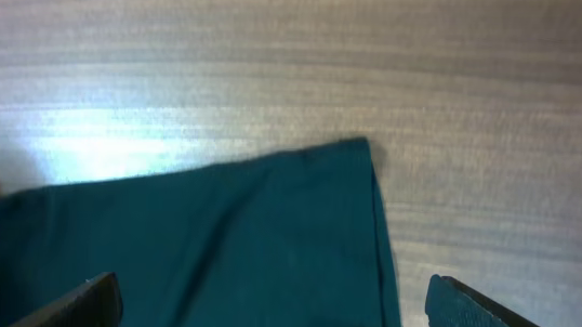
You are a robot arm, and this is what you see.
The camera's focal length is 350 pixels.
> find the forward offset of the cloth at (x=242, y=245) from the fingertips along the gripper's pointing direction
0.15m forward.
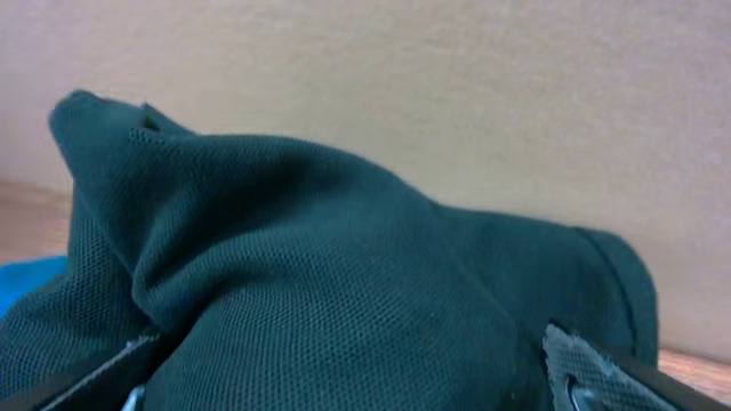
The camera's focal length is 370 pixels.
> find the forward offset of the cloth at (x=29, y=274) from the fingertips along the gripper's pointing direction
0.06m forward.
